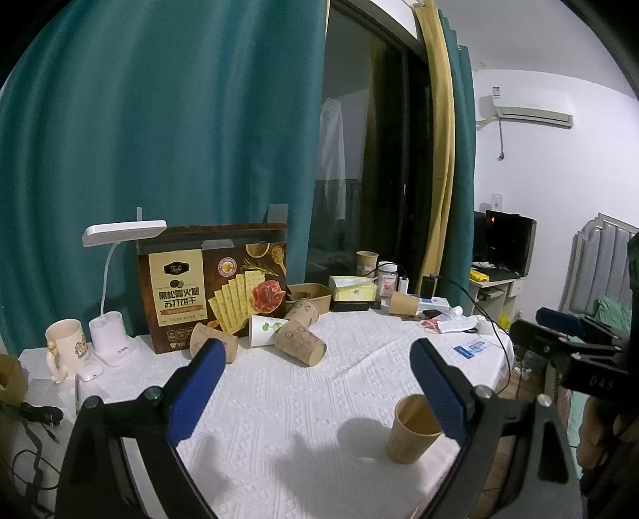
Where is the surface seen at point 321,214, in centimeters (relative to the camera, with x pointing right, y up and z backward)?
(3.2, 37.6, -159.0)

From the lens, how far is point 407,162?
1177mm

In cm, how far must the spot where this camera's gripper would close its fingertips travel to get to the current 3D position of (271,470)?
24.0

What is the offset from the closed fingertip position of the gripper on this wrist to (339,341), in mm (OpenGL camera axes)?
(54, -128, -422)

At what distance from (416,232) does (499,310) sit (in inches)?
36.76

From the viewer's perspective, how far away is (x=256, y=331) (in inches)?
18.96

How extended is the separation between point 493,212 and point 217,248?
2.02m

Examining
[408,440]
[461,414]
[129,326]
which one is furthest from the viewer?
[129,326]

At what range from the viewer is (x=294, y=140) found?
22.05 inches

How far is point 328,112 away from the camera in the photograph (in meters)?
1.46

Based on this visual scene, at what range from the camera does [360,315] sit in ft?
2.25

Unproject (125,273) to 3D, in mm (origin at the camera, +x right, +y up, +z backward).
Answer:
(-450, -6, -451)

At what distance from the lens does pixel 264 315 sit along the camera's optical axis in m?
0.56

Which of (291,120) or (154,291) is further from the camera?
(291,120)

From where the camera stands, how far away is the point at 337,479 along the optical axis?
0.22 meters

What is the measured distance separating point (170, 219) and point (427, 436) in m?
0.61

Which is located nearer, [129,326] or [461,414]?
[461,414]

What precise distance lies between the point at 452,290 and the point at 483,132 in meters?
1.72

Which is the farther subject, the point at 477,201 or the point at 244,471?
the point at 477,201

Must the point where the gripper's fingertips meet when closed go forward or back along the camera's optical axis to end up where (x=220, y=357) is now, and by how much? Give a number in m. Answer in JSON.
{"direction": "back", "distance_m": 0.025}

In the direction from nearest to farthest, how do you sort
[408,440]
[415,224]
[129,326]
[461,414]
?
[461,414], [408,440], [129,326], [415,224]

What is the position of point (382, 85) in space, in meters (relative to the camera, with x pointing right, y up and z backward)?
(0.406, 1.152, -1.161)

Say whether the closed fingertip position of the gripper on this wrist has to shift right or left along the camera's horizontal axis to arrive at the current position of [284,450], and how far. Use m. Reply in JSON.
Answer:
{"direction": "left", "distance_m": 0.042}

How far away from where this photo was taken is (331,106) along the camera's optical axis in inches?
56.65

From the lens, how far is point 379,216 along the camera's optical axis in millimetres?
1352

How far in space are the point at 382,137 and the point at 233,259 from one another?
1205 millimetres

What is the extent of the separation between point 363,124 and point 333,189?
0.48 meters
